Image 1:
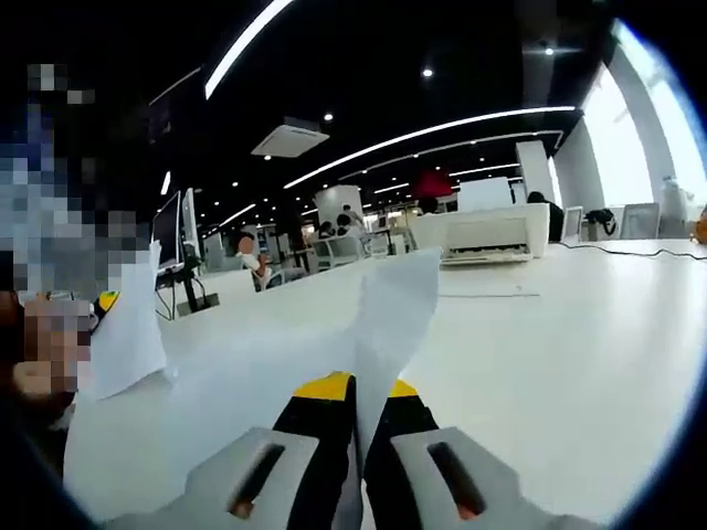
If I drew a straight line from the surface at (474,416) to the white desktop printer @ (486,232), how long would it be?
roughly 58 cm
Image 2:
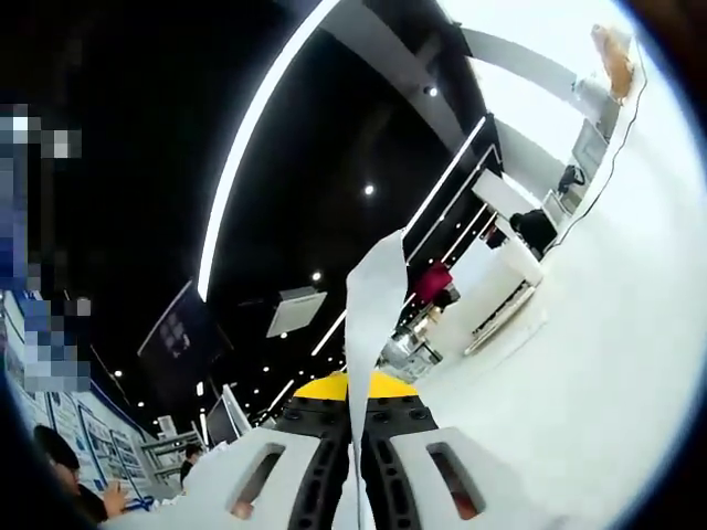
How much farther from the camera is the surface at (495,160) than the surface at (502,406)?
The surface at (495,160) sits 447 cm further back.
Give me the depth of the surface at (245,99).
Maybe 140 cm.
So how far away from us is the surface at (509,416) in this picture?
Estimated at 16 cm.
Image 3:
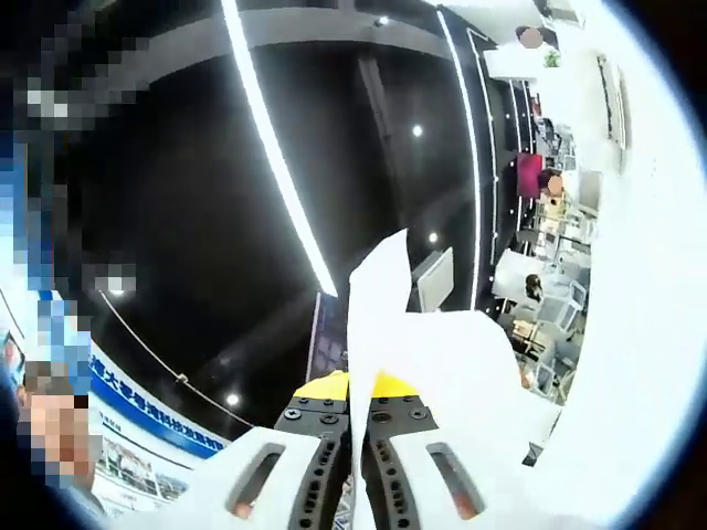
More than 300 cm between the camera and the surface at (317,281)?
no
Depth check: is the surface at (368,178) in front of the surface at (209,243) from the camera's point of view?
no
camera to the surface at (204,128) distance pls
About 128 cm.
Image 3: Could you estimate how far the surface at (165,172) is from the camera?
I'd estimate 121 cm.
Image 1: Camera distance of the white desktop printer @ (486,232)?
Roughly 58 cm from the viewpoint.
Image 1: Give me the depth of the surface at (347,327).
Maybe 32 cm.
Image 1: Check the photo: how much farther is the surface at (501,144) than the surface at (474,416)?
The surface at (501,144) is farther by 395 cm.
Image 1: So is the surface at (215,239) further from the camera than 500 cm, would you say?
no
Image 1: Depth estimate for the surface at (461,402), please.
I'd say 13 cm.
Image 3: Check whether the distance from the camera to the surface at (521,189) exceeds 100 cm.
yes
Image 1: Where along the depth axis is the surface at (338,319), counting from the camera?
The camera is 35 cm from the surface at (338,319).
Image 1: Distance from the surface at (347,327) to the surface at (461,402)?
20 cm
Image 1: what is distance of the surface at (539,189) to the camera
Close to 365 cm.
